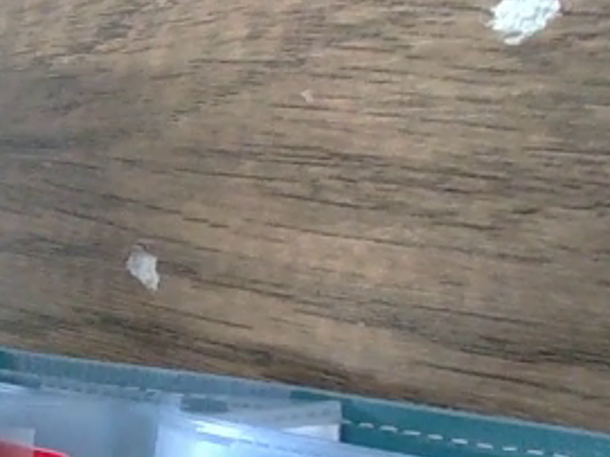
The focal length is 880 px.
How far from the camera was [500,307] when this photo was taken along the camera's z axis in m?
0.10

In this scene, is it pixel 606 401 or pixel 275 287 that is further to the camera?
pixel 275 287

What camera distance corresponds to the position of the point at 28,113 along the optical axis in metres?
0.15

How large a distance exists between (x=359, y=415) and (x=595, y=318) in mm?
31

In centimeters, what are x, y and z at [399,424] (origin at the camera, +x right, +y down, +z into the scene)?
(1.2, 2.4, 10.6)

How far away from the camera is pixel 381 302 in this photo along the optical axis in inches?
4.38

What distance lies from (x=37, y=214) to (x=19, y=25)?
1.31 inches

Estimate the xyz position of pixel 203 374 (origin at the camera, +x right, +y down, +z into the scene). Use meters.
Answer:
(-0.014, 0.021, 0.123)

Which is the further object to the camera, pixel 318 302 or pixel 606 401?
pixel 318 302

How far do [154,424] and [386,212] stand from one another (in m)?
0.04

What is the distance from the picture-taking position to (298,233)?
119mm

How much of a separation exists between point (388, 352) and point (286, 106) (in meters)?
0.04

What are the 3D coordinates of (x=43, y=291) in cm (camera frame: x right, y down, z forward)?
(-4.3, 1.0, 14.2)

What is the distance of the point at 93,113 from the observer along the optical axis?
141 millimetres

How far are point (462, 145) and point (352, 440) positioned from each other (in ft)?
0.13

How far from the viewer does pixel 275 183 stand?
12.2 cm

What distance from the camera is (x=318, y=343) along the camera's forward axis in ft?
0.38

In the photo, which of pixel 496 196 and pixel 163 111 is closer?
pixel 496 196

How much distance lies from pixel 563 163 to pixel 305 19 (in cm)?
4.1

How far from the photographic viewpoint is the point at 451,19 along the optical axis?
0.11 m

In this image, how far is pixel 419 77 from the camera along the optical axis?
4.45 inches
